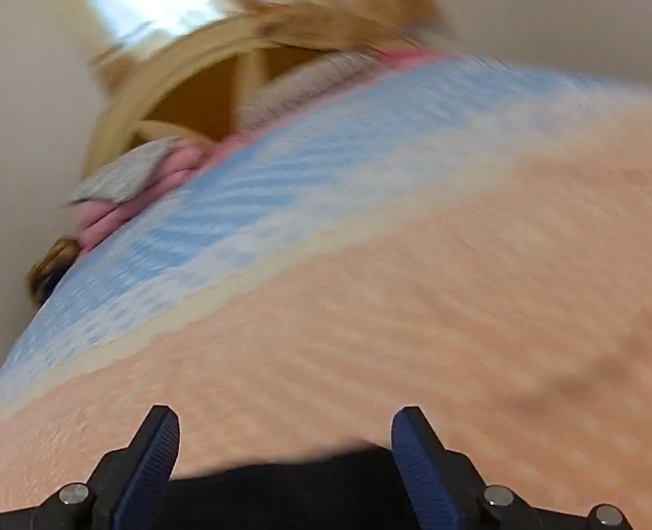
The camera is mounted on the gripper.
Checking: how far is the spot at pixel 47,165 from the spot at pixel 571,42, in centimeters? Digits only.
275.2

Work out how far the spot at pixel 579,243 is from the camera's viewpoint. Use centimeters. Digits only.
25.0

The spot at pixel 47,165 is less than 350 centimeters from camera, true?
Yes

